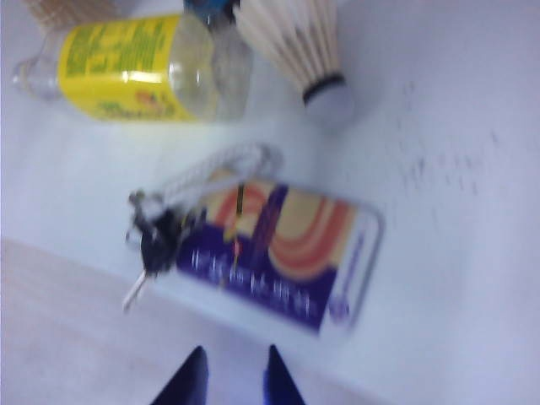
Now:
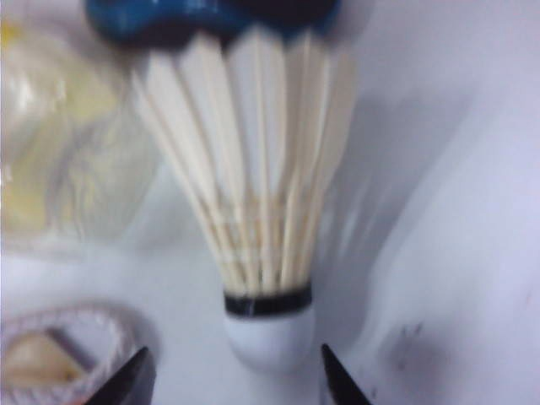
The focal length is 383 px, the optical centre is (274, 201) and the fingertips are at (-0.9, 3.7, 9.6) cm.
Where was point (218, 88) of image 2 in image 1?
out of view
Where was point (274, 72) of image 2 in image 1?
out of view
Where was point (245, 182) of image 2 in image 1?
[294, 26]
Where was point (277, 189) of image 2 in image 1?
[310, 23]
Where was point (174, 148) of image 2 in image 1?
[261, 27]
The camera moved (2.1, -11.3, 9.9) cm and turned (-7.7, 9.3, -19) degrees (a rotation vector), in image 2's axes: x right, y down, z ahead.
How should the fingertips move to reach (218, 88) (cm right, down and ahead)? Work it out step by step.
In image 1: out of view, so can't triangulate
Depth by eye ~ 8.7 cm
Right of the camera = (x - centre x) * depth / focal length = (218 - 274) * 8.7 / 383 = -1.3 cm
Down from the camera = (y - centre y) * depth / focal length = (88 - 201) * 8.7 / 383 = -2.6 cm
Offset = (right, down, depth) - fingertips = (-1.3, -2.6, 8.7) - (-0.9, 3.7, 9.6) = (-0.4, -6.3, -0.9) cm
Between the fingers? no
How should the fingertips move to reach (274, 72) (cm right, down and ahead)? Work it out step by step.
In image 1: out of view, so can't triangulate
Depth by eye ~ 8.6 cm
Right of the camera = (x - centre x) * depth / focal length = (274 - 274) * 8.6 / 383 = 0.0 cm
Down from the camera = (y - centre y) * depth / focal length = (72 - 201) * 8.6 / 383 = -2.9 cm
Offset = (right, down, depth) - fingertips = (0.0, -2.9, 8.6) - (-0.9, 3.7, 9.6) = (0.9, -6.6, -1.0) cm
Between the fingers? no
